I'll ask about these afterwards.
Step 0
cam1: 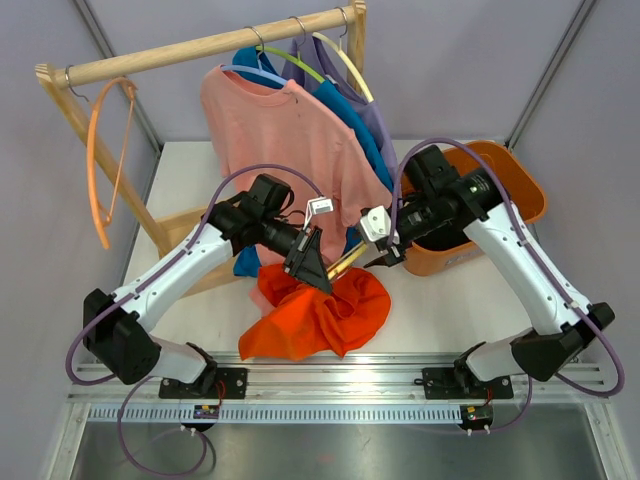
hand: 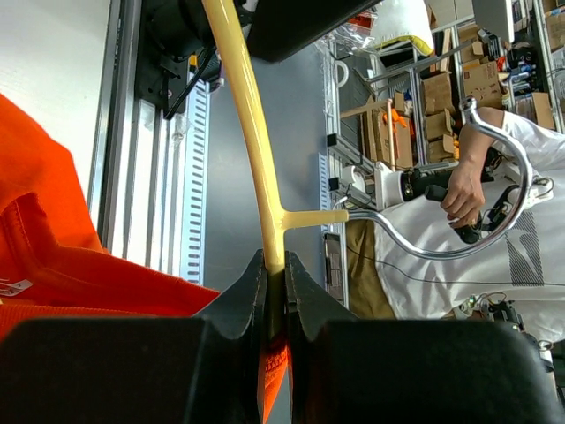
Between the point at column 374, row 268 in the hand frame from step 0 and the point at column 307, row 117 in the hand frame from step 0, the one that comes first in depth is the point at column 307, row 117 in the hand frame from step 0.
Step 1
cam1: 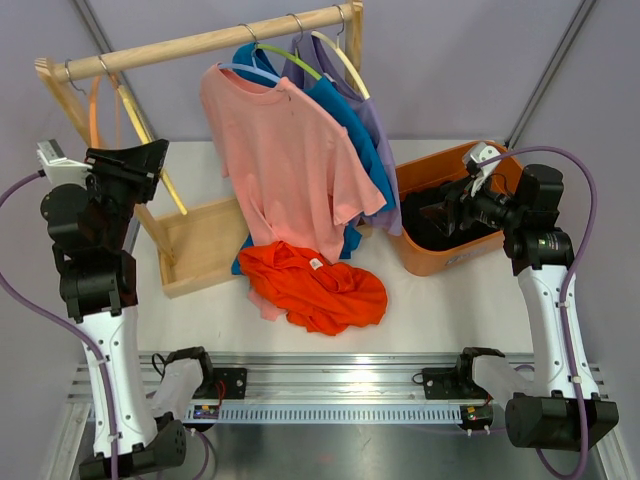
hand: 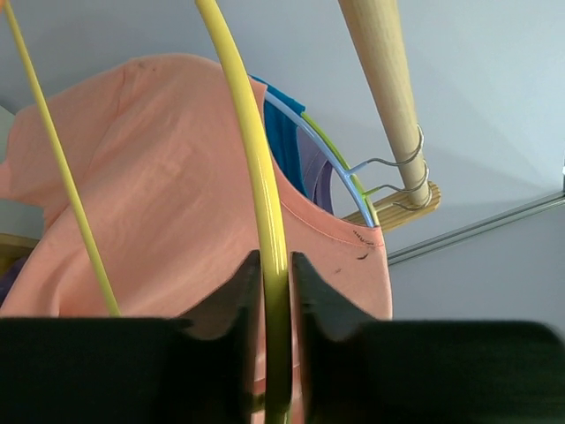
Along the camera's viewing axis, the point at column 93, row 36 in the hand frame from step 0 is 37.7 cm out.
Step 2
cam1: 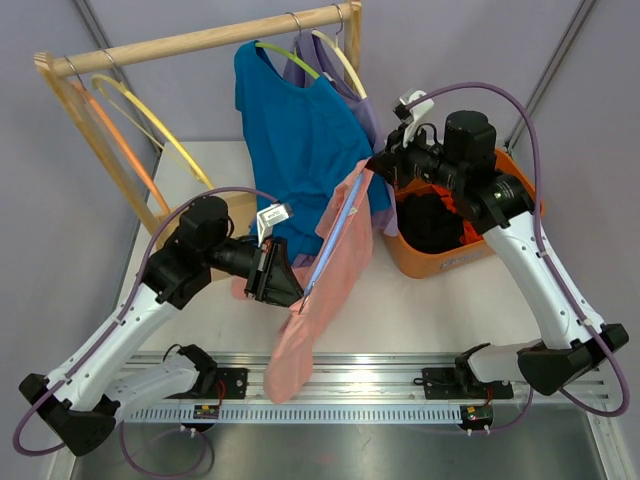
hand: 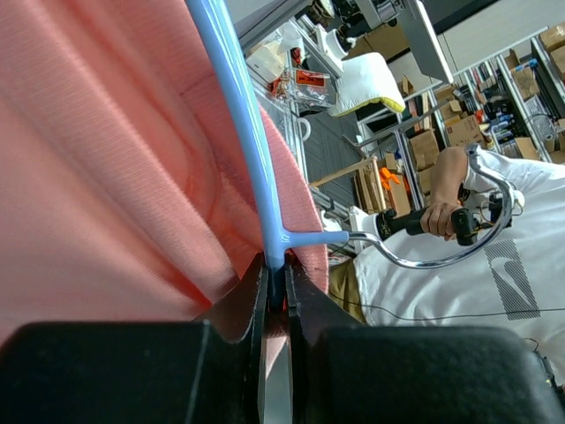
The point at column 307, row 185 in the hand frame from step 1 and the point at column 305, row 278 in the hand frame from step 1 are 42.7 cm apart.
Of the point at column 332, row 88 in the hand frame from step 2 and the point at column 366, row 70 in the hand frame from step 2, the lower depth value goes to the point at column 332, row 88 in the hand frame from step 2.
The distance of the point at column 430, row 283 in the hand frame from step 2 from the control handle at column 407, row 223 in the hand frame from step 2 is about 18.1 cm.
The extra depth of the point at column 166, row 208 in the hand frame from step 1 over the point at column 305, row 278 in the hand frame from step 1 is 27.5 cm.
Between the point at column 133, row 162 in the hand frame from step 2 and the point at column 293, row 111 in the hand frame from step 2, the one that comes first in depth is the point at column 133, row 162 in the hand frame from step 2.
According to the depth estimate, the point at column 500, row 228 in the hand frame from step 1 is 101.5 cm from the camera.
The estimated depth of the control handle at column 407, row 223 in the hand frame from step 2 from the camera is 96.1 cm.
